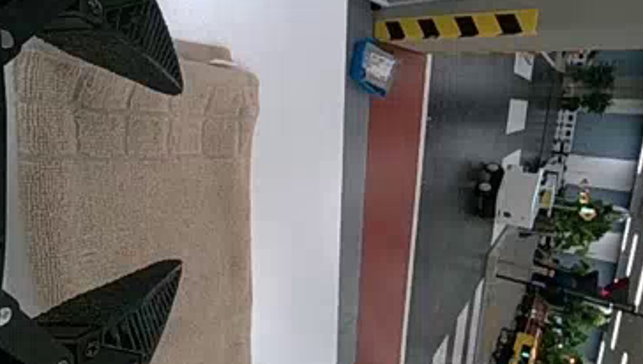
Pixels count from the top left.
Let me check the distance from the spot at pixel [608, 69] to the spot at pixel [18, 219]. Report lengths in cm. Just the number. 1483.4
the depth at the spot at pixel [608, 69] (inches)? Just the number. 451.8
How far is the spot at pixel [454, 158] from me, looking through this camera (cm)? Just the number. 377.4
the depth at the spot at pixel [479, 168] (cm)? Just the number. 478.0
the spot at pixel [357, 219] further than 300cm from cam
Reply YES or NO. NO
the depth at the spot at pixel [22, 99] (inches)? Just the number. 7.5
